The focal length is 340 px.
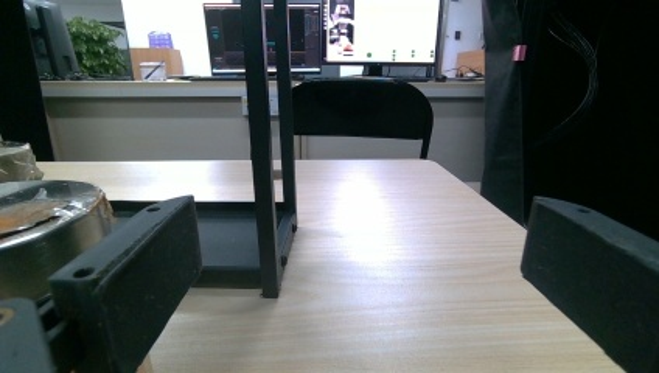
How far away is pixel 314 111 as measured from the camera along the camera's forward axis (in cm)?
102.4

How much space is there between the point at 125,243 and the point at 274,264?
153 mm

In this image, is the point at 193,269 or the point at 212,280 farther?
the point at 212,280

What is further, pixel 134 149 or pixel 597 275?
pixel 134 149

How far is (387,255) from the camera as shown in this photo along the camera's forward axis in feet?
0.908

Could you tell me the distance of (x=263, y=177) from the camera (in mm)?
197

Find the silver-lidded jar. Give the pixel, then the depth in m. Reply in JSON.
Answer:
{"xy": [38, 226], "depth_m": 0.076}

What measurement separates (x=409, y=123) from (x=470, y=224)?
709 millimetres

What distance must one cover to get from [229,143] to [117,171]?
45.63 inches

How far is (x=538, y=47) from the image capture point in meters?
1.207

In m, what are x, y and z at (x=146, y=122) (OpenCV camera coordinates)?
(-0.876, -0.314, 1.633)

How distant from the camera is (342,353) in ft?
0.580

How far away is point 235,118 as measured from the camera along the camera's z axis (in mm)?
1639

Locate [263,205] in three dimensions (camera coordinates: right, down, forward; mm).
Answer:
(-38, 11, 202)

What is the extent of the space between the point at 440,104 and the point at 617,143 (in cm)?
71.5

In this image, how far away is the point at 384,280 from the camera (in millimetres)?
242

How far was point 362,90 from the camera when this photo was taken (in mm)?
969
